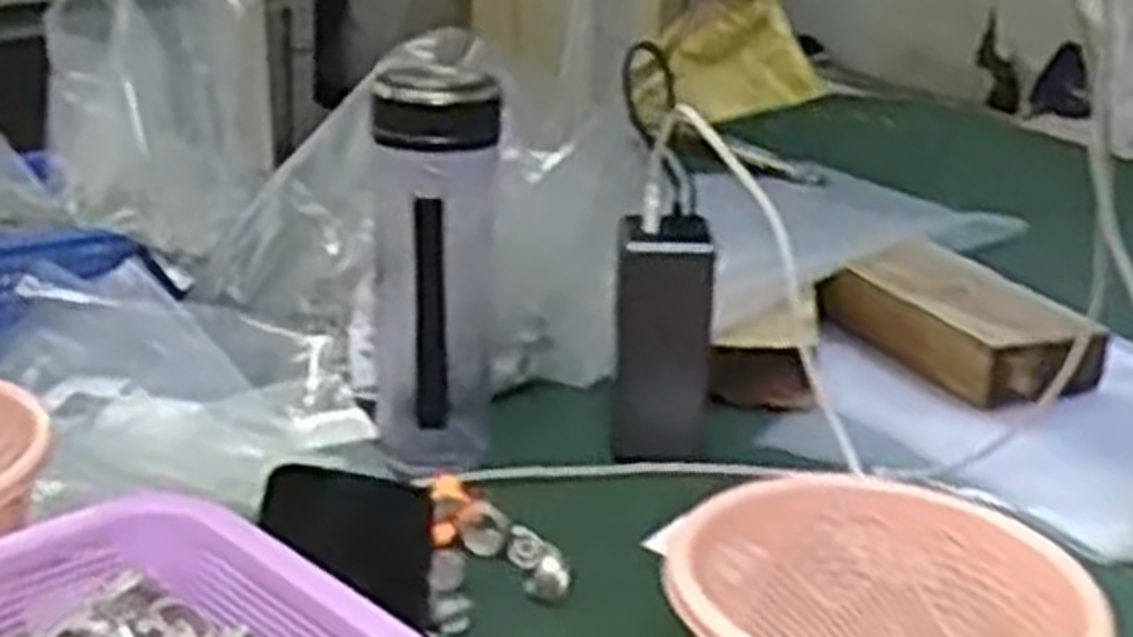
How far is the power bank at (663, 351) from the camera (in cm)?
77.6
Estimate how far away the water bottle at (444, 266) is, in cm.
74.4
